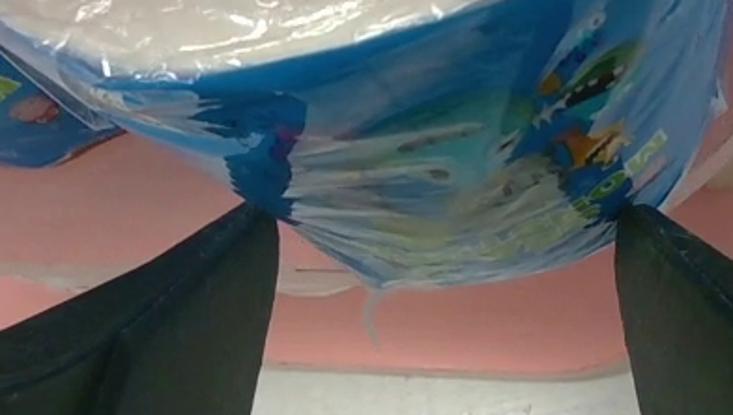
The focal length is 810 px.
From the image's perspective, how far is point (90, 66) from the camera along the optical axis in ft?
0.257

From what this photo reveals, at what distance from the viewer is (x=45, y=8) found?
0.082m

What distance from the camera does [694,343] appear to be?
0.307ft

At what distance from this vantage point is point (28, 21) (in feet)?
0.269

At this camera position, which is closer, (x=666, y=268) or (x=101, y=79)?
(x=101, y=79)

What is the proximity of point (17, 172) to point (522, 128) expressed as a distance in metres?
0.158

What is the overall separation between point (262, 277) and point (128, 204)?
0.251ft

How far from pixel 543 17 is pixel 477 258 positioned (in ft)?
0.211

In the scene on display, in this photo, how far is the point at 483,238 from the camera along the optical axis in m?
0.123

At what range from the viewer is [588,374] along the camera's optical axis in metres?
0.337

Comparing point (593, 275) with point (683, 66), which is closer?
point (683, 66)

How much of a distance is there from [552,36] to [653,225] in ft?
0.185

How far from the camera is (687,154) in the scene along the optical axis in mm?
136

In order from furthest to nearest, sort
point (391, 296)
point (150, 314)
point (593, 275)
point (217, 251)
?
point (391, 296), point (593, 275), point (217, 251), point (150, 314)

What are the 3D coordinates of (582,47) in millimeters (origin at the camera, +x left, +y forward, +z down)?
(-23, 82, -17)

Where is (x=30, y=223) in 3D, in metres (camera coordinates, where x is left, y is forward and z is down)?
(0.080, 0.208, 0.003)

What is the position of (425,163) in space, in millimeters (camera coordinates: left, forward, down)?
(-7, 95, -5)

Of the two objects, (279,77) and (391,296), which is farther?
(391,296)

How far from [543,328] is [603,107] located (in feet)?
0.777

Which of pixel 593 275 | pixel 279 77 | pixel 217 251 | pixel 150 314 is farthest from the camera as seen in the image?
pixel 593 275

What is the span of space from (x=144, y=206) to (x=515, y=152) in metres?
0.123

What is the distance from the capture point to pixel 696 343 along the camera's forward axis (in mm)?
94

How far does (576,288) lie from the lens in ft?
1.052
